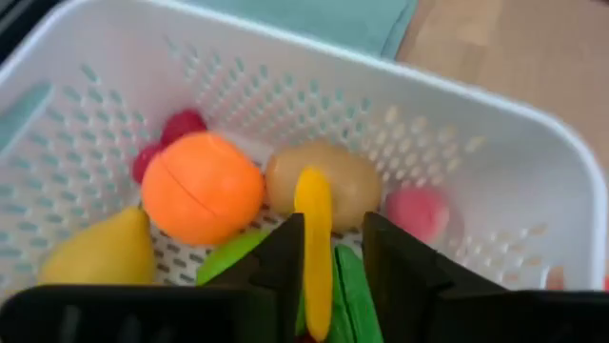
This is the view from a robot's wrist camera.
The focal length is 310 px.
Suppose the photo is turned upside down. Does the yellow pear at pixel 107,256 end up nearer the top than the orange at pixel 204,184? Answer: yes
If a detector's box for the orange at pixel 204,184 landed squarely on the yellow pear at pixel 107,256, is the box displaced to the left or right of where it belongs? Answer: left
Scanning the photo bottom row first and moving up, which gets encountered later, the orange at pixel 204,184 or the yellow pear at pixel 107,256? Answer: the orange
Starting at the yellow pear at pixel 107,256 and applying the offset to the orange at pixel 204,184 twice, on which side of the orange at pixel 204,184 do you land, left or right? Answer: right
